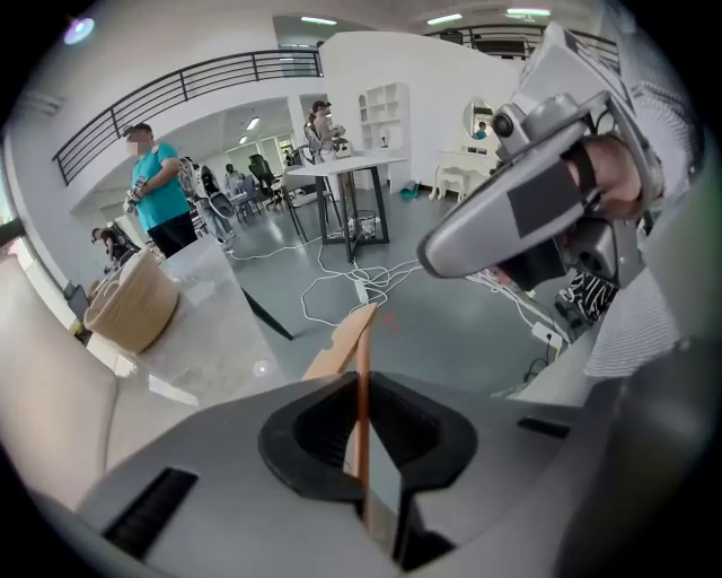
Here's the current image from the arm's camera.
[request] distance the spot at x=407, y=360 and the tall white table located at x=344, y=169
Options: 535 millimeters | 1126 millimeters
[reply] 1126 millimeters
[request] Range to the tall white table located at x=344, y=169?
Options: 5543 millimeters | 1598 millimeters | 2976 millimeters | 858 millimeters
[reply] 858 millimeters
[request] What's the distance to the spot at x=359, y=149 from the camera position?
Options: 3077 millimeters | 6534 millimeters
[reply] 3077 millimeters
